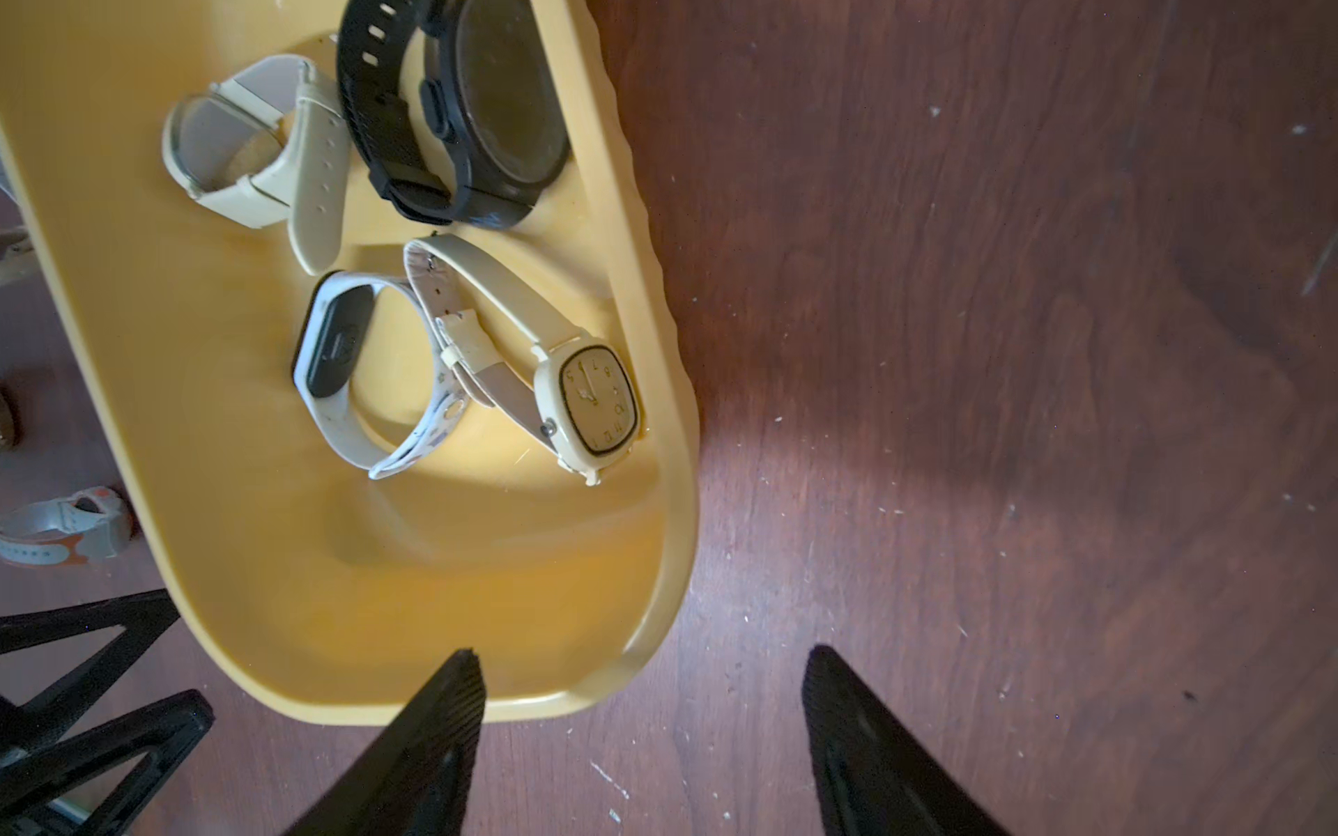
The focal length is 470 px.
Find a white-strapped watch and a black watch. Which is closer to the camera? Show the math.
White-strapped watch: pixel (262, 181), depth ≈ 14.5 cm
Black watch: pixel (485, 91), depth ≈ 11.9 cm
Compare the depths: 11.9 < 14.5
Answer: black watch
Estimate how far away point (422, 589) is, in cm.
16.5
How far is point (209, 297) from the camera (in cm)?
16.3
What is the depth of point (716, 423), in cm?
14.4
